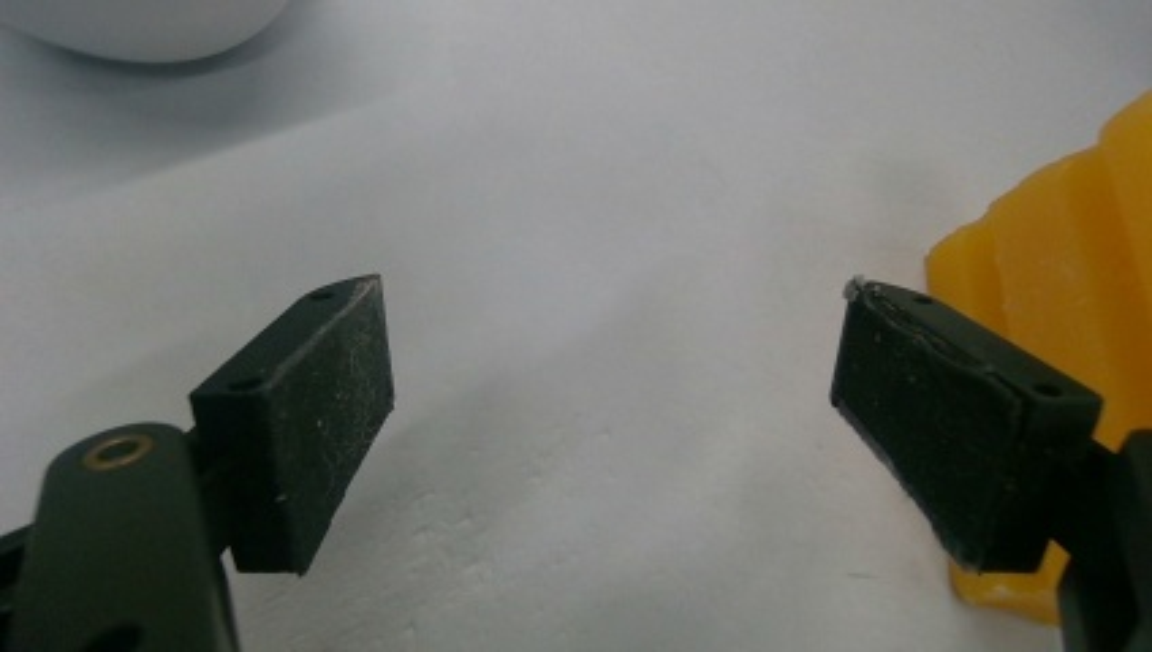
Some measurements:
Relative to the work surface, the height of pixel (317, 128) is 0.0 cm.
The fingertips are 3.9 cm off the work surface.
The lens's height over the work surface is 12.9 cm.
